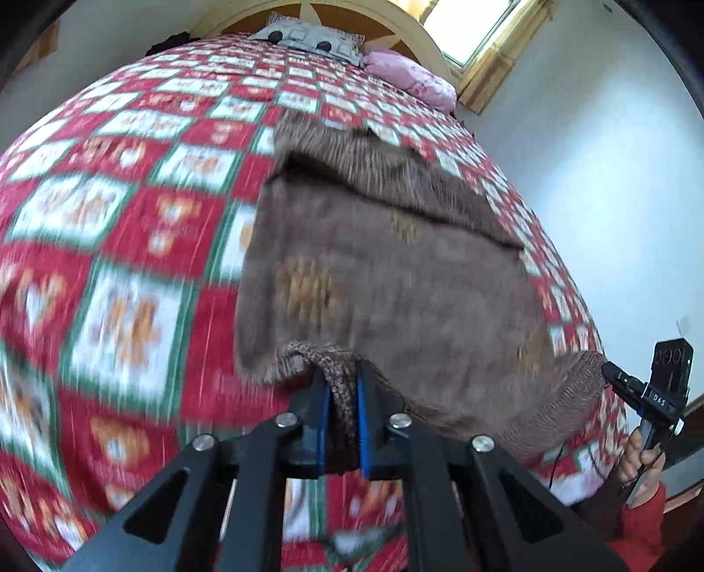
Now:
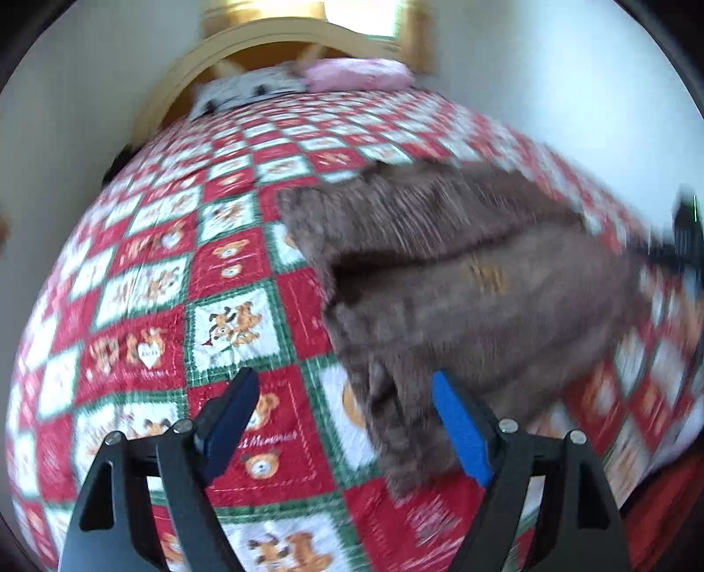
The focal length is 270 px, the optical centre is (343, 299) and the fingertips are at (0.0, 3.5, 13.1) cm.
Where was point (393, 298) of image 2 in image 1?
[318, 195]
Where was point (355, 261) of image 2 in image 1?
[306, 160]
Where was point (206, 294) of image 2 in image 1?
[192, 142]
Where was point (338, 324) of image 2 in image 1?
[270, 188]
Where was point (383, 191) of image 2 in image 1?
[360, 146]
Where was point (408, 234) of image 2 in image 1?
[357, 174]
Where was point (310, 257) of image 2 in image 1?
[278, 147]
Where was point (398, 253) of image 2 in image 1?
[341, 174]
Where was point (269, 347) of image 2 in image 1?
[215, 183]
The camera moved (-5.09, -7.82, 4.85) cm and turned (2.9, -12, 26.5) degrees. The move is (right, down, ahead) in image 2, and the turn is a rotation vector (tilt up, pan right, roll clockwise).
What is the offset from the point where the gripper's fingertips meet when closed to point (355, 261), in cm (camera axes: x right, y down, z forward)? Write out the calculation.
In image 1: (306, 160)
Lens distortion: too large to triangulate
Estimated depth: about 21.3 cm
Right of the camera = (x - centre x) * depth / focal length = (355 - 343) * 21.3 / 270 = 0.9 cm
Down from the camera = (y - centre y) * depth / focal length = (261 - 299) * 21.3 / 270 = -3.0 cm
From the fingertips = (right, down, depth) - fingertips = (0.9, -3.0, 21.3) - (0.0, 3.5, 13.1) = (0.9, -6.5, 8.2) cm
Between the fingers? no
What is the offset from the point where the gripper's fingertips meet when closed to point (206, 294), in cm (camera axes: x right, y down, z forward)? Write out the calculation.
In image 1: (192, 142)
Lens distortion: too large to triangulate
Estimated depth: about 22.7 cm
Right of the camera: about -12.7 cm
Down from the camera: about -0.5 cm
From the fingertips = (right, down, depth) - fingertips = (-12.7, -0.5, 22.7) - (0.0, 3.5, 13.1) = (-12.7, -4.0, 9.6) cm
Between the fingers? no
